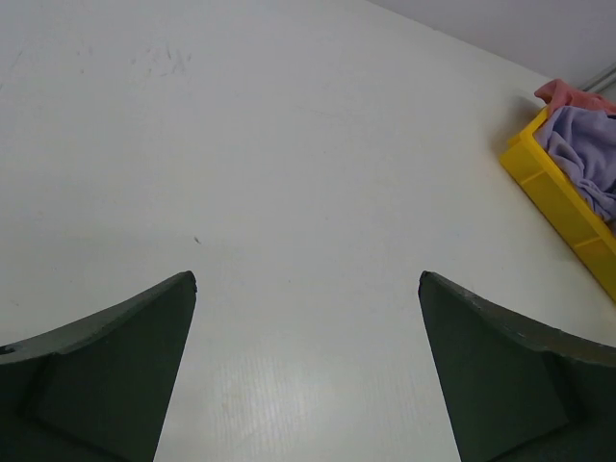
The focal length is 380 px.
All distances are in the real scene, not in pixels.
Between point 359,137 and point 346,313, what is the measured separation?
0.726 ft

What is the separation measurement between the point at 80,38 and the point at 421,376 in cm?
45.3

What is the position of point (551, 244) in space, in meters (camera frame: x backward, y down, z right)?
(-0.556, 0.003, 0.375)

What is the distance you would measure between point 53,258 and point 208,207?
0.123 m

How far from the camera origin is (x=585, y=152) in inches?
21.91

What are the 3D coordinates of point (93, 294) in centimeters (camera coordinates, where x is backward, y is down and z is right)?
(-27.5, 3.7, -15.1)

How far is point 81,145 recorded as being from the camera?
1.028ft

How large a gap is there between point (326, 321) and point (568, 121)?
0.515 meters

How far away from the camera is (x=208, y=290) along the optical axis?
1.020 ft

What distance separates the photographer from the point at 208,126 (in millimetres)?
372

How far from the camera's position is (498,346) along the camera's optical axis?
0.086 metres

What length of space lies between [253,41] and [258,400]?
389mm

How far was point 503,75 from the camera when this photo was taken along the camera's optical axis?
70.5 centimetres

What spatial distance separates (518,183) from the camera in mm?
574

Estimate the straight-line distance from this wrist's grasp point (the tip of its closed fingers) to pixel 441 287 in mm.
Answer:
54

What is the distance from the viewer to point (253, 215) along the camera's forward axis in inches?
14.00

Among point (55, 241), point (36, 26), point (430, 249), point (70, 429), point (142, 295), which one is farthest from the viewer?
point (430, 249)

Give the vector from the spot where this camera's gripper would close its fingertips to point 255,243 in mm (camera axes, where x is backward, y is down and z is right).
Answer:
(-196, -16, -41)

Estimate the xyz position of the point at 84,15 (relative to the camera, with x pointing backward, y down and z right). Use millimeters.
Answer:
(-358, -217, -207)

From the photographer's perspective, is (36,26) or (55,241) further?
(36,26)

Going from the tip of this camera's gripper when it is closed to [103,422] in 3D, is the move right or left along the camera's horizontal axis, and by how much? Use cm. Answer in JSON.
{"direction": "left", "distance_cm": 4.3}

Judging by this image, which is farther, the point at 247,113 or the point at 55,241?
the point at 247,113

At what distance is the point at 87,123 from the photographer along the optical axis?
1.055 ft

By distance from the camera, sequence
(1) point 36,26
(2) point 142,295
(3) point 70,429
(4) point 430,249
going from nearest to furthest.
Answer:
1. (3) point 70,429
2. (2) point 142,295
3. (1) point 36,26
4. (4) point 430,249

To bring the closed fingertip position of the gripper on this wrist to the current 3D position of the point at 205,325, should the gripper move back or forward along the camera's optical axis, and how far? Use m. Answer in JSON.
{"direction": "forward", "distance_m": 0.150}

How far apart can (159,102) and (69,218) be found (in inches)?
5.57

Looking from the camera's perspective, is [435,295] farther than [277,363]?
No
